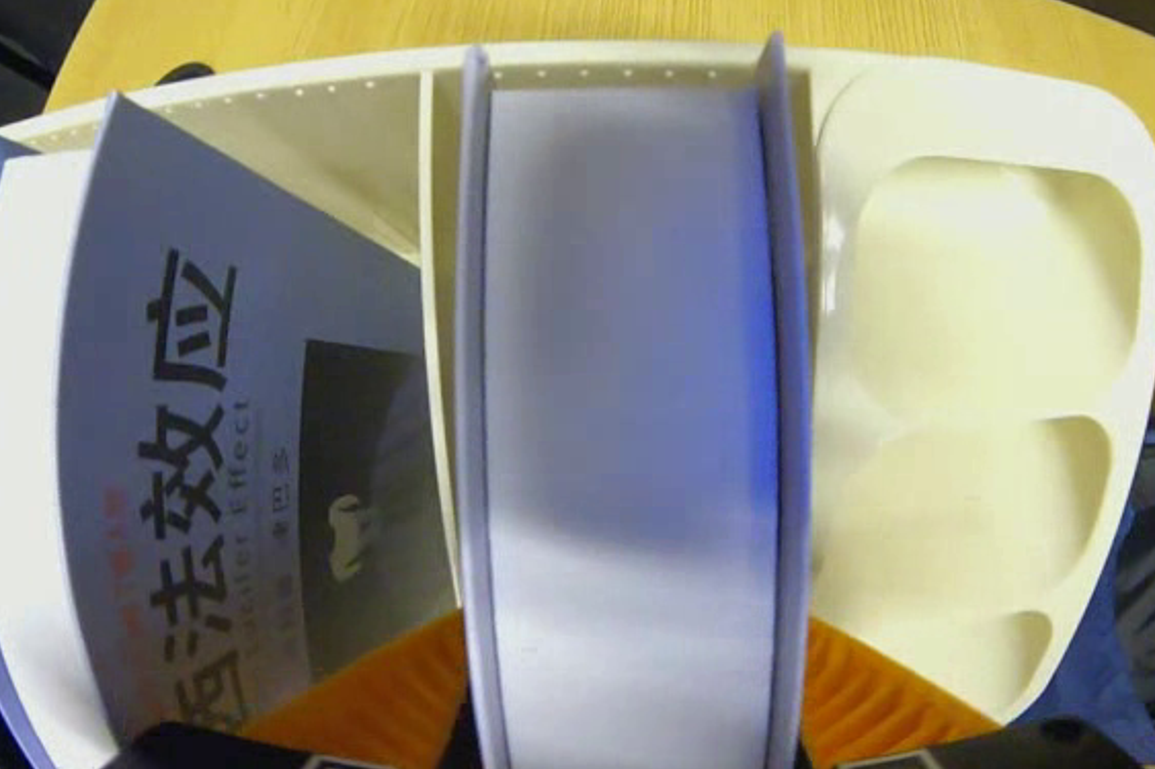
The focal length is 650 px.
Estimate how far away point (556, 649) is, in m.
0.08
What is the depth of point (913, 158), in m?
0.11
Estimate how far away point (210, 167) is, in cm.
8.8
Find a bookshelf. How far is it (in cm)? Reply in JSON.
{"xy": [981, 288], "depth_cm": 12.2}
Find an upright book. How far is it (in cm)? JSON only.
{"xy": [630, 491], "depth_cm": 8.2}
